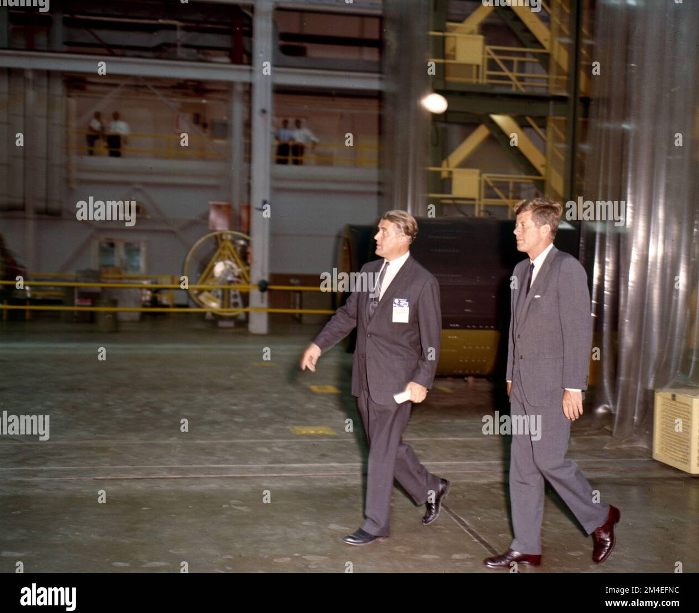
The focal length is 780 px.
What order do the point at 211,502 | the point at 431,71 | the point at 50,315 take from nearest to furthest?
the point at 211,502 < the point at 431,71 < the point at 50,315

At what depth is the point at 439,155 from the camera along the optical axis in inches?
551

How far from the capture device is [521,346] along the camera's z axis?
410 centimetres

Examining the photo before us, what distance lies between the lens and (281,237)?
20.5 m

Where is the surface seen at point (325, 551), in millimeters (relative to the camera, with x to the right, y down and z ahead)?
(-137, 1392, 4449)

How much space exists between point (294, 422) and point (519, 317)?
433cm

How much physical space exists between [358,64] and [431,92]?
10808 mm

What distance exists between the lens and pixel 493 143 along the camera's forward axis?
2436 cm

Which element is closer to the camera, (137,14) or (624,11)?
(624,11)

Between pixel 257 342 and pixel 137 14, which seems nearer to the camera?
pixel 257 342

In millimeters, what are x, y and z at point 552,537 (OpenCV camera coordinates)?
(1238, 1411, 4789)

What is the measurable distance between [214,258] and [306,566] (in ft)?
49.2

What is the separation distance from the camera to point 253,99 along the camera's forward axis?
16.2 metres

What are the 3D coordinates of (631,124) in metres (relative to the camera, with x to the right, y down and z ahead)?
(2.71, -1.75, 7.56)

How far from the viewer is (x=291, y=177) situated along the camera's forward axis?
20.4 meters

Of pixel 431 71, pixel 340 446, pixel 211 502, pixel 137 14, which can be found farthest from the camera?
pixel 137 14

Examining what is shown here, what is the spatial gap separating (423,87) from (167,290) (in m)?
10.0

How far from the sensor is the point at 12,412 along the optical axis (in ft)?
26.4

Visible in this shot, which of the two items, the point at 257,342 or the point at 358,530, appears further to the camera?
the point at 257,342

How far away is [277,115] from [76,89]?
6.19 metres

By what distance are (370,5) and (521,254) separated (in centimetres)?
1086

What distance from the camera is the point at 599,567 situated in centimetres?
430

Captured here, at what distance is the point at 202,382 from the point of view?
10310 mm
